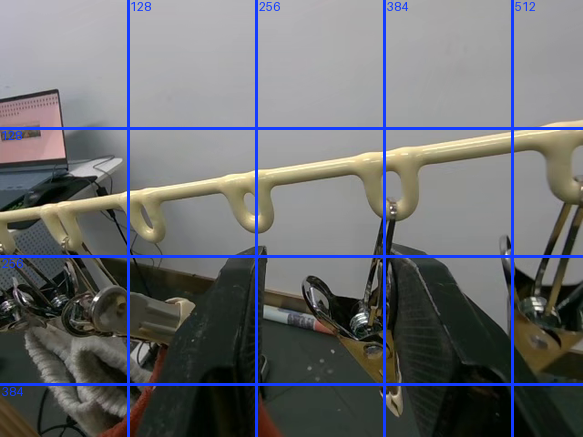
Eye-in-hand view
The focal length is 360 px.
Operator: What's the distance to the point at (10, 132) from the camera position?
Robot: 43in
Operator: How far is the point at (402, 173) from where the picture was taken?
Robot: 4in
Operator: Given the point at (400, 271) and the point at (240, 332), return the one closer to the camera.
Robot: The point at (240, 332)
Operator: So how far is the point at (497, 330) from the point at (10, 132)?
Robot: 56in
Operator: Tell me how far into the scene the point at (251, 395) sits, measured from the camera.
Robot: 3in
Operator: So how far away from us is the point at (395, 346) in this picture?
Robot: 4in
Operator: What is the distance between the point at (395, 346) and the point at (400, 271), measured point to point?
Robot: 1in
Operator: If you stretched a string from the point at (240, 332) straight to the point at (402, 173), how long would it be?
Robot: 3in
